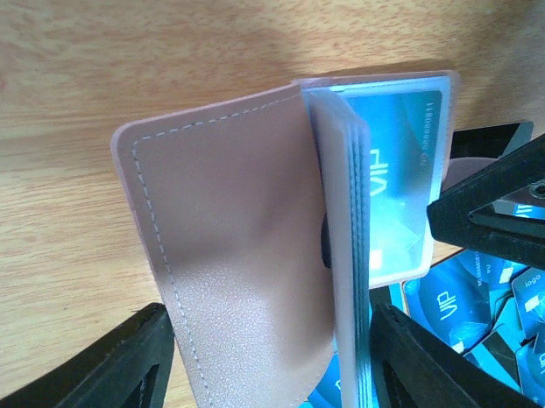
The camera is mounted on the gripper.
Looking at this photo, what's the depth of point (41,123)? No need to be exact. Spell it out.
eleven centimetres
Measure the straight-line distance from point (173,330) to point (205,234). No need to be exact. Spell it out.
three centimetres
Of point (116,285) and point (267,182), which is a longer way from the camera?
point (116,285)
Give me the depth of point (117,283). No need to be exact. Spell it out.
fourteen centimetres
